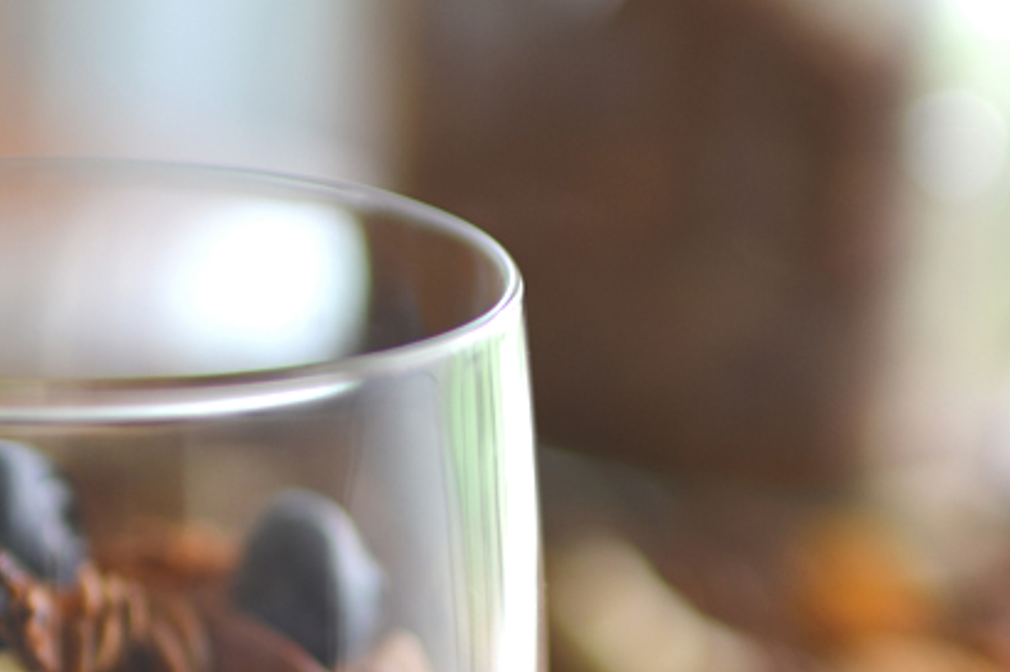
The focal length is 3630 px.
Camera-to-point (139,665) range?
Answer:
about 11.4 in
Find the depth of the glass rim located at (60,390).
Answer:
about 9.9 in
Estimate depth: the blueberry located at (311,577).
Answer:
about 11.5 in
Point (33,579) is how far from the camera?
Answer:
about 11.5 in
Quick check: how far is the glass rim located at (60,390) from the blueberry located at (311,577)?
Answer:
about 1.7 in
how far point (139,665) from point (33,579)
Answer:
about 0.4 in
